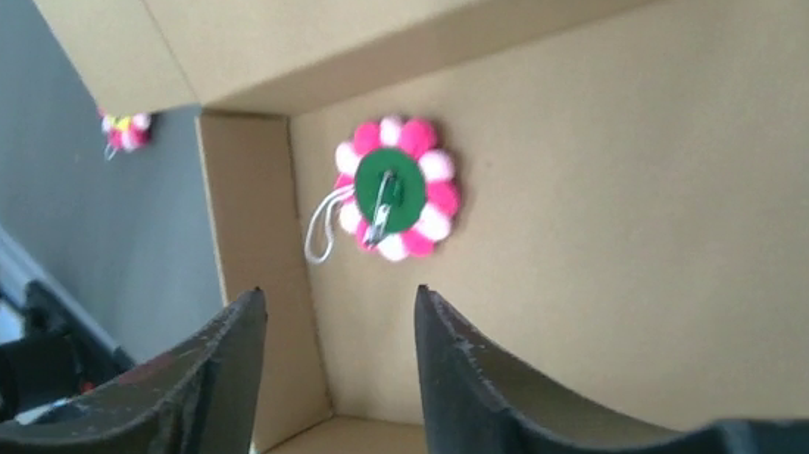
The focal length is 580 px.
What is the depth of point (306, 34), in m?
0.236
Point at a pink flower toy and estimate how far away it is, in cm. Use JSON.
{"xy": [394, 193], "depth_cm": 27.8}
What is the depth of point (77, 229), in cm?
51.0
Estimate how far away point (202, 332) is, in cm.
11.2
